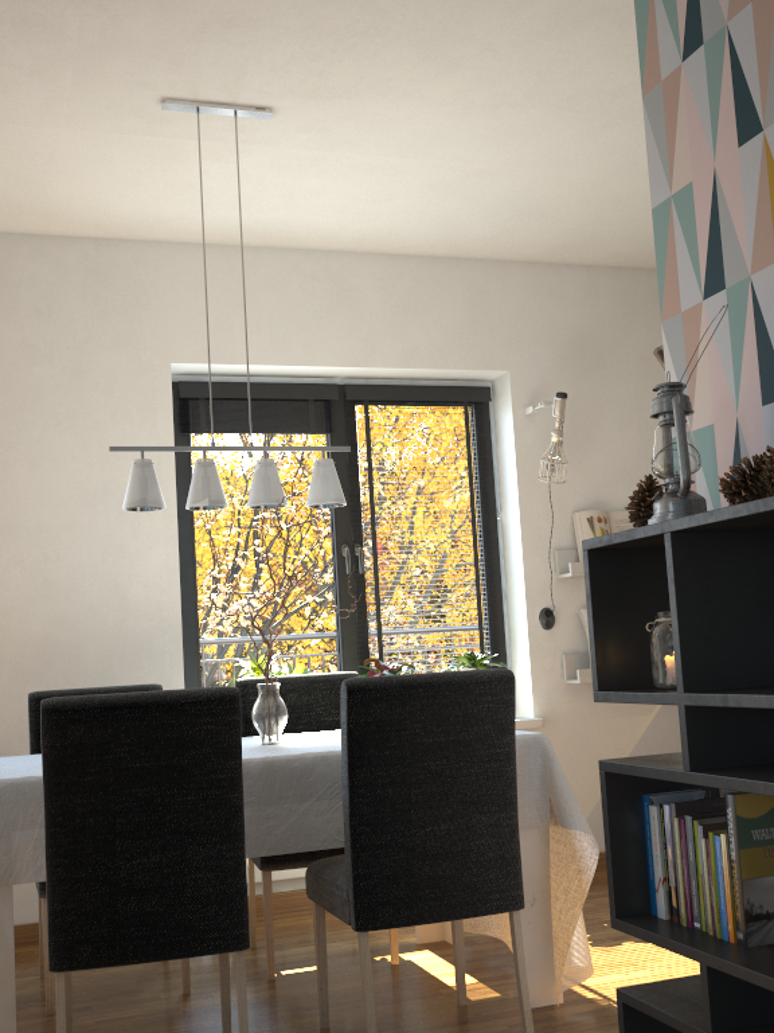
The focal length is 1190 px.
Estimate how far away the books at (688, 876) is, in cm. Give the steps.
Edges: (706, 797), (678, 922)
Real size ≈ 22.3 cm
Size in pixels = √((706 − 678)² + (922 − 797)²) = 128 px
Distance = focal length × real size / size in pixels = 1190 × 22.3 / 128 = 207.3 cm
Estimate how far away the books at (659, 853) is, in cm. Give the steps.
Edges: (688, 789), (660, 918)
Real size ≈ 23.8 cm
Size in pixels = √((688 − 660)² + (918 − 789)²) = 132 px
Distance = focal length × real size / size in pixels = 1190 × 23.8 / 132 = 214.6 cm
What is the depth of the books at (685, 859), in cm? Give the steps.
Edges: (710, 798), (716, 937)
Real size ≈ 24.4 cm
Size in pixels = √((716 − 710)² + (937 − 798)²) = 139 px
Distance = focal length × real size / size in pixels = 1190 × 24.4 / 139 = 208.9 cm
